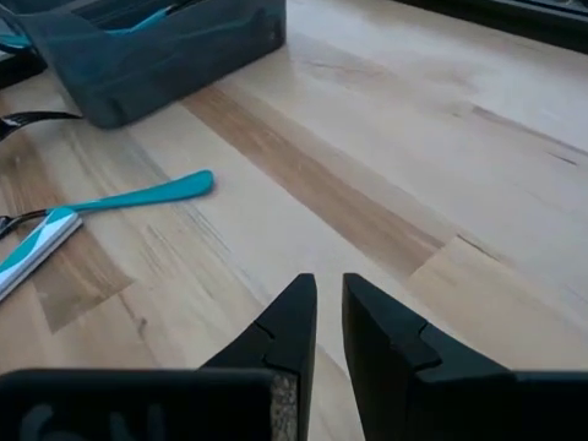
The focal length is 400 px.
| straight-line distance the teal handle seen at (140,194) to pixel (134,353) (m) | 0.100 |
